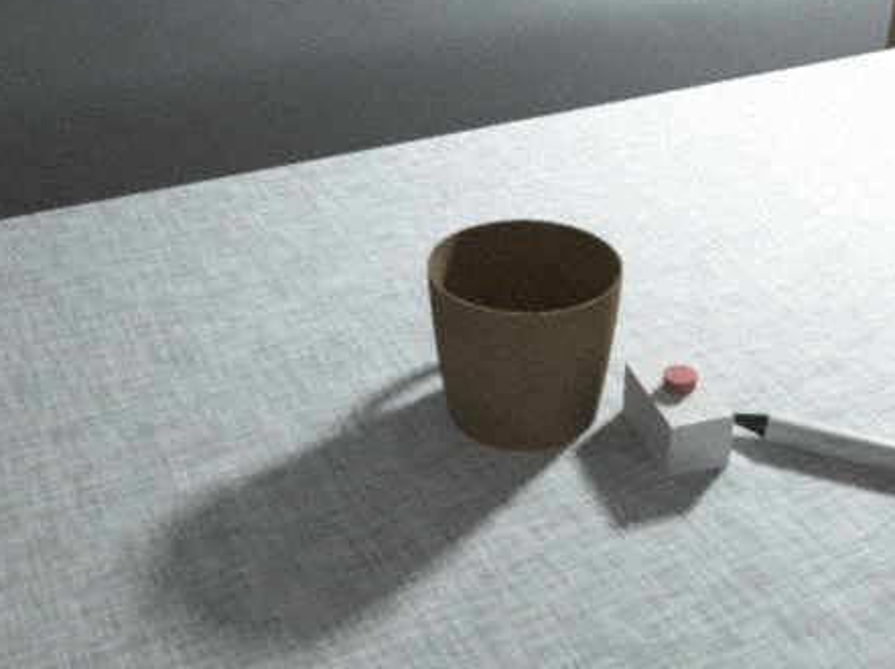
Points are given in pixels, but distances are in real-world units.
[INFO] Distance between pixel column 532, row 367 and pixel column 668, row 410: 3 inches
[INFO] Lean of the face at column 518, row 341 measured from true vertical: 4°
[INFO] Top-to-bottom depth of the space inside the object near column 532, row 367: 3 inches
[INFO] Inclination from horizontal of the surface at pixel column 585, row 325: 87°
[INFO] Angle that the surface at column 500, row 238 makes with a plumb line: 3°
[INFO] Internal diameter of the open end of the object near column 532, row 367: 4 inches
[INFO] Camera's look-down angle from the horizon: 32°
